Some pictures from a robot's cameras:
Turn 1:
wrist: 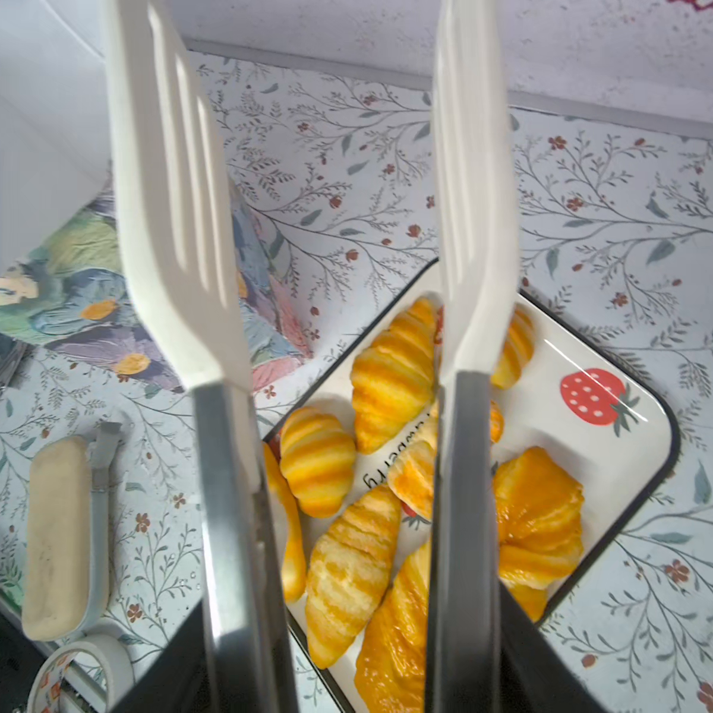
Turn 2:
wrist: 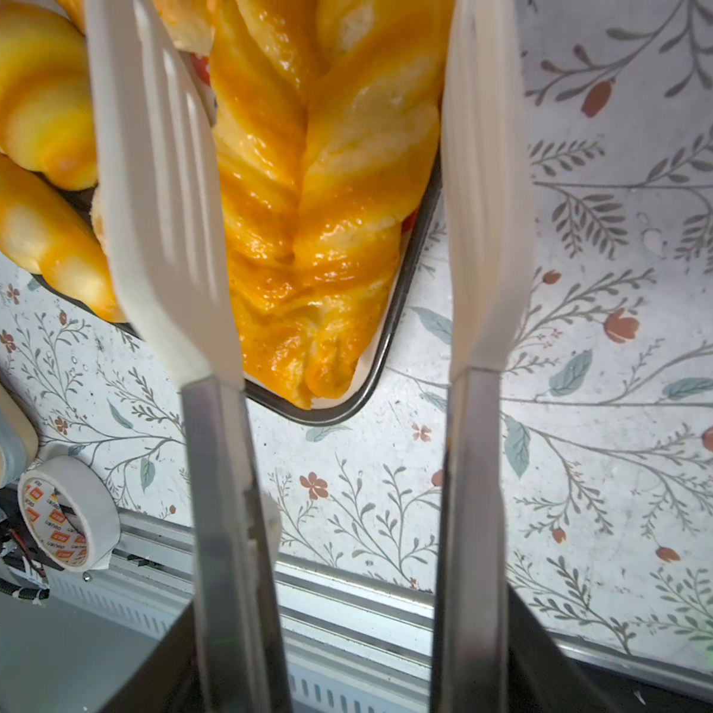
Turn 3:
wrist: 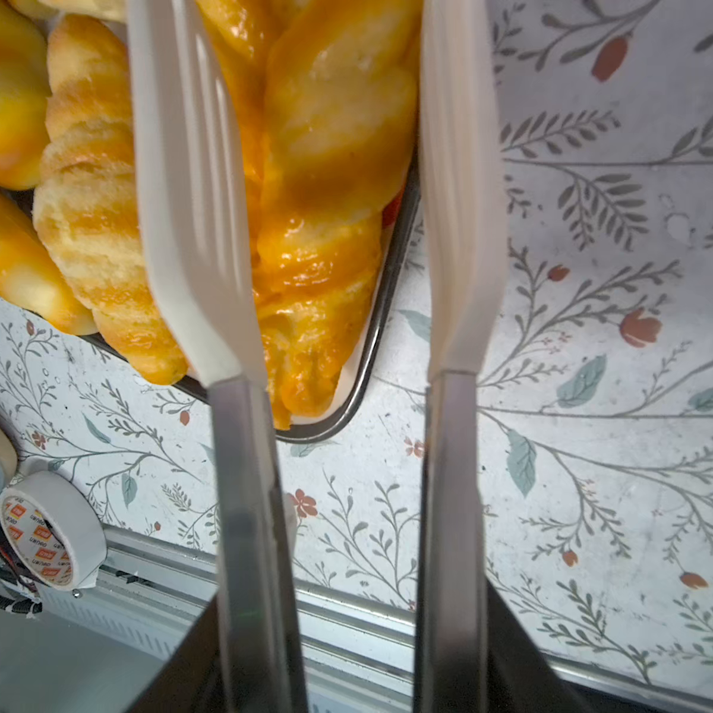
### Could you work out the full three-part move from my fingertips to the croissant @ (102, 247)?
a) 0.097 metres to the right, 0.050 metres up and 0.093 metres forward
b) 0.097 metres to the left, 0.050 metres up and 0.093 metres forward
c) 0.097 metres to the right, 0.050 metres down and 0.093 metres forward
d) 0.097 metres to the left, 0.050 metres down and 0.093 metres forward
b) 0.097 metres to the left, 0.050 metres up and 0.093 metres forward

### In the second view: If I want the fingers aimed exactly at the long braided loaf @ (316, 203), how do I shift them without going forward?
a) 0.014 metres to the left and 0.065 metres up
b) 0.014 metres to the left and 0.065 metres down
a) 0.014 metres to the left and 0.065 metres up

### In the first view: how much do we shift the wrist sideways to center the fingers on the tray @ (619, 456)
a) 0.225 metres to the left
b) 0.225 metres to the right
b) 0.225 metres to the right

